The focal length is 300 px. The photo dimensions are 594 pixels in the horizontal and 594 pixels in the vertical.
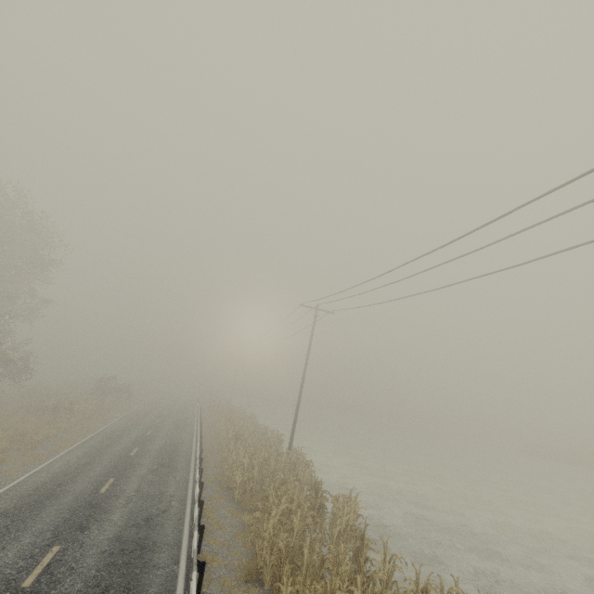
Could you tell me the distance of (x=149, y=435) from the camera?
23.4 meters

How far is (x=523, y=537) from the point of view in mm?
15766

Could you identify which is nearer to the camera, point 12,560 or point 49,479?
point 12,560

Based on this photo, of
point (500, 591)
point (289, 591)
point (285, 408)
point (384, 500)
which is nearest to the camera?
point (289, 591)

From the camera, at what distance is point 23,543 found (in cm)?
875

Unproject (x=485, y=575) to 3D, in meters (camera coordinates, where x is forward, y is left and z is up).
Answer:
(11.49, -7.31, -10.79)

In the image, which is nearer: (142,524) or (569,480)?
(142,524)

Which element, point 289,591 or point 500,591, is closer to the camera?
point 289,591

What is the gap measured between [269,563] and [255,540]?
160 centimetres

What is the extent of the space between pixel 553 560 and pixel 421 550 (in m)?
6.72

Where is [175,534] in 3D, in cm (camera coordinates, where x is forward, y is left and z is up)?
(1050, 428, -838)

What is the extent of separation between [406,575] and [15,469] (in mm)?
18208

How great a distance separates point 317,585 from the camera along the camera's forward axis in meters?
7.20

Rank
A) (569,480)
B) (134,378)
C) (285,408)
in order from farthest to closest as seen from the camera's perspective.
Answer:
(134,378) > (285,408) > (569,480)

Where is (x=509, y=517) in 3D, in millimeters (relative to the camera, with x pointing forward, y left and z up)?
(18750, -13389, -13916)

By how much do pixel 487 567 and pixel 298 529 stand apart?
328 inches

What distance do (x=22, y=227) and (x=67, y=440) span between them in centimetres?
1815

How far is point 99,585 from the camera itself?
7.59 m
